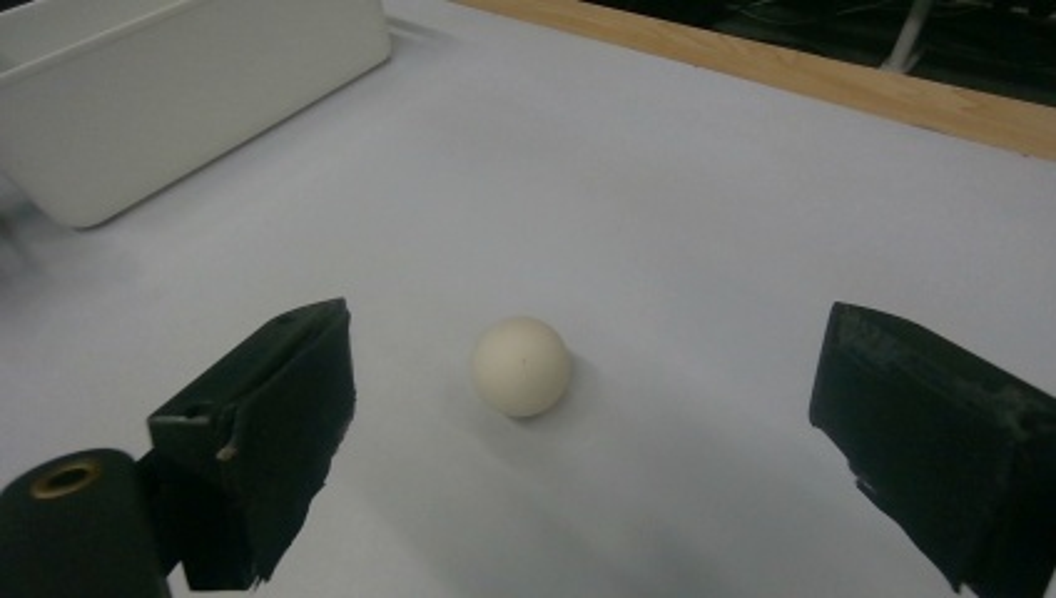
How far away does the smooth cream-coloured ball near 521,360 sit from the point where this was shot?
7.9 in

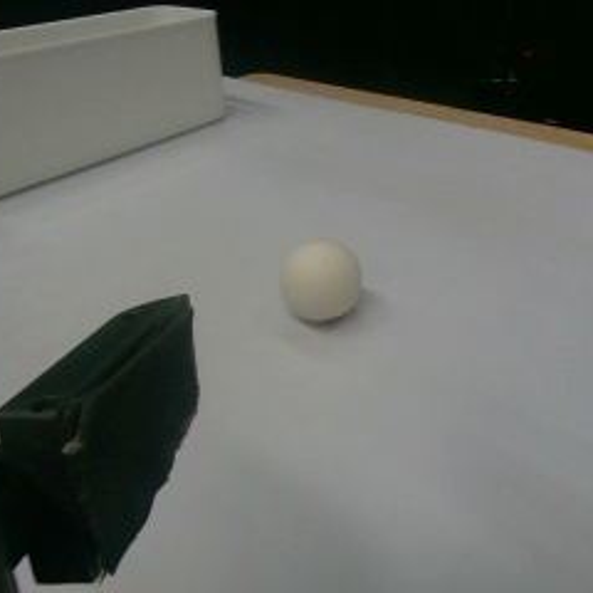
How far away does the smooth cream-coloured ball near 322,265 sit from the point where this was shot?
9.8 in

